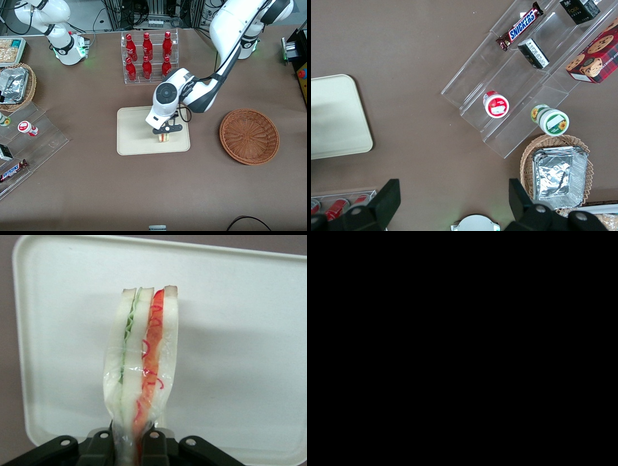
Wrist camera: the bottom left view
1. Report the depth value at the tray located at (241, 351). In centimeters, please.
26.2 centimeters
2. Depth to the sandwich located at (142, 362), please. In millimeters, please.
145 millimeters
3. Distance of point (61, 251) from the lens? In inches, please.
9.0 inches
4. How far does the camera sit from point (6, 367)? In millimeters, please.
266 millimeters
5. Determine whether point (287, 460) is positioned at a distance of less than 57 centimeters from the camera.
yes
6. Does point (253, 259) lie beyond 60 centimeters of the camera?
no
